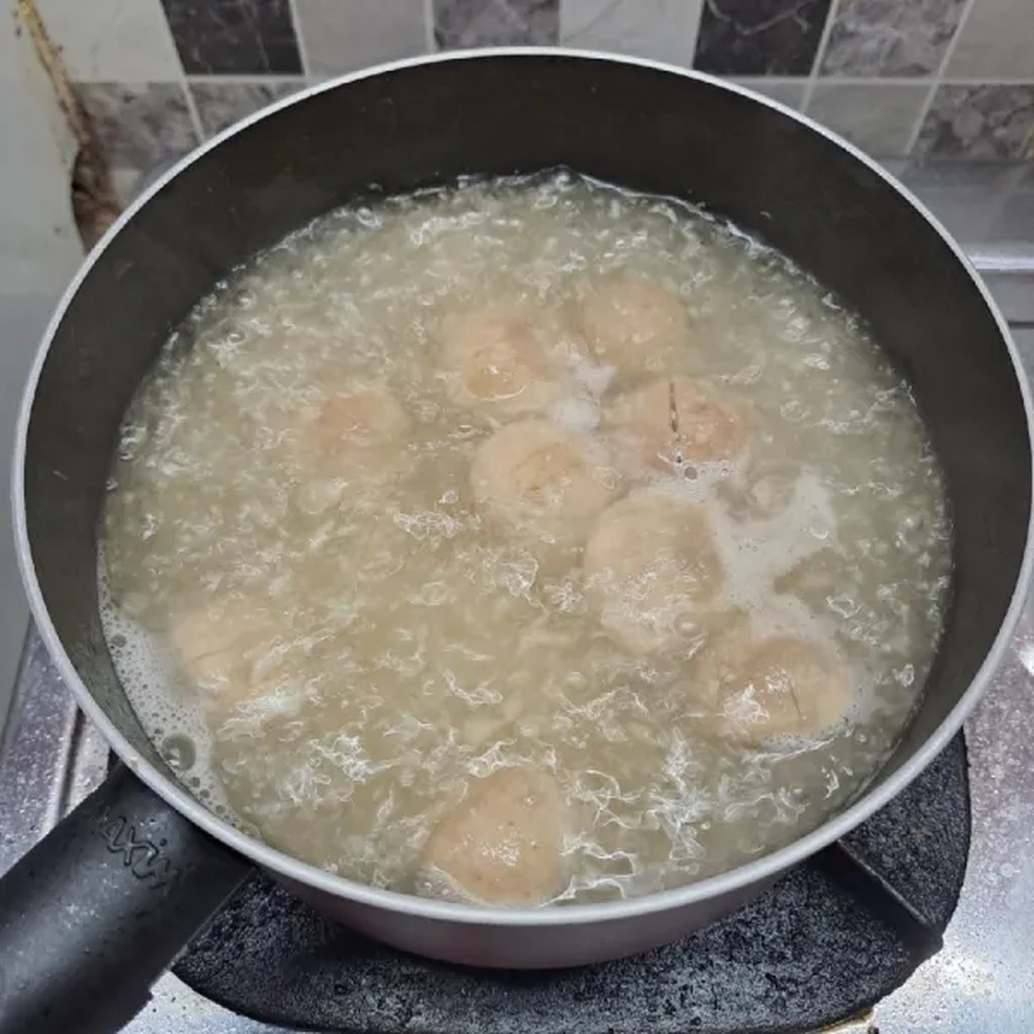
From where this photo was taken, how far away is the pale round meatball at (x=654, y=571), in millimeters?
~399 millimeters
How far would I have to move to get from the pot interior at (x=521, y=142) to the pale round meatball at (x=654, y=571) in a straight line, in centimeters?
~12.2 centimeters
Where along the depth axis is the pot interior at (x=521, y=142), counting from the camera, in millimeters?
~453 millimeters
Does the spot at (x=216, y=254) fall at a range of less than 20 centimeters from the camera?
no
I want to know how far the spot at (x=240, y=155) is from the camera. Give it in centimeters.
~42.1 centimeters
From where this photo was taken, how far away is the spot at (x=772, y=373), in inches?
~17.3 inches
